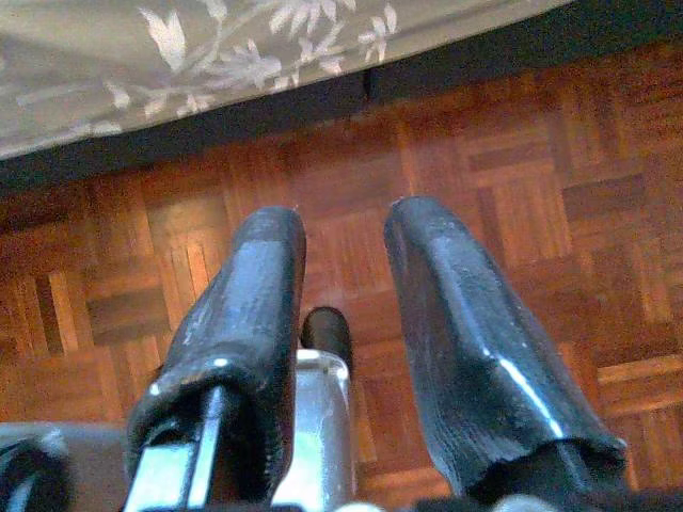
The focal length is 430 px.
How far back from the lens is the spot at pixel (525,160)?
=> 0.658 meters
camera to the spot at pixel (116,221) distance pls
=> 0.685 meters
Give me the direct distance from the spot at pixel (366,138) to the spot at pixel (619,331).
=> 0.500 meters
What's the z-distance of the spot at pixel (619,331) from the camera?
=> 0.667 meters
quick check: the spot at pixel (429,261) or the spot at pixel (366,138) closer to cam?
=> The spot at pixel (429,261)
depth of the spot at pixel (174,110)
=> 0.473 meters
